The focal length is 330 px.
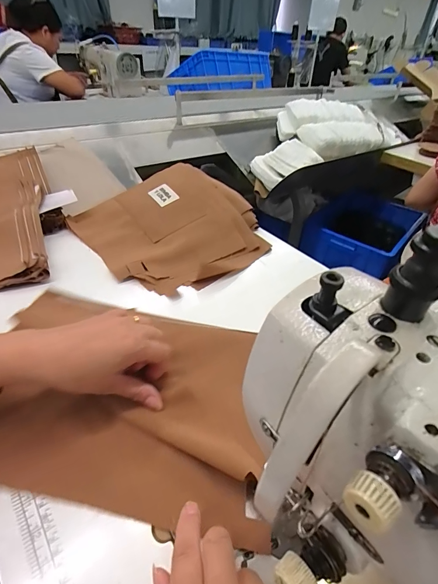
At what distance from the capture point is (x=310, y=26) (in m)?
2.103

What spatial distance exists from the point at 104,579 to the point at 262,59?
2061mm

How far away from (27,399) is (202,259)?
321mm

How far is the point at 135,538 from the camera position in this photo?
26.0cm

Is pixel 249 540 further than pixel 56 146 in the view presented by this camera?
No

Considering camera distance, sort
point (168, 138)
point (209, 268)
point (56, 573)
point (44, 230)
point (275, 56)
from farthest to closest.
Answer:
1. point (275, 56)
2. point (168, 138)
3. point (44, 230)
4. point (209, 268)
5. point (56, 573)

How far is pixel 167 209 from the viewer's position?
1.993 feet

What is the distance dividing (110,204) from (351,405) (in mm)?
631

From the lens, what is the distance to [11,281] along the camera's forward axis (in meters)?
0.471

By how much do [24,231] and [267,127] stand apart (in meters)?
1.004

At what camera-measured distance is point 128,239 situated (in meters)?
0.578

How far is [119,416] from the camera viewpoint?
13.04 inches

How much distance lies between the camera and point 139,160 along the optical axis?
3.204 feet

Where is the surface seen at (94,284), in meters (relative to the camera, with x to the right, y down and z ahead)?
(-0.190, -0.012, 0.501)

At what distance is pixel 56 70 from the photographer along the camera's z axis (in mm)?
1584

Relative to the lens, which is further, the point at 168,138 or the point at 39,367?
the point at 168,138

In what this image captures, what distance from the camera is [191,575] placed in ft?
0.665

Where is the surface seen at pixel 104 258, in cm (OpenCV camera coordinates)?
(-19.2, -5.7, 55.0)

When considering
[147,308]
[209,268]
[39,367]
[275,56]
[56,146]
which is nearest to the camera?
[39,367]

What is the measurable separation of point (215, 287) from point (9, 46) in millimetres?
1751

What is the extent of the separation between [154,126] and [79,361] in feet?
3.097

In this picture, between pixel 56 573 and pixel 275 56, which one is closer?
pixel 56 573

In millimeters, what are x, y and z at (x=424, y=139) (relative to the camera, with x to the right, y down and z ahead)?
(803, -594, 1274)
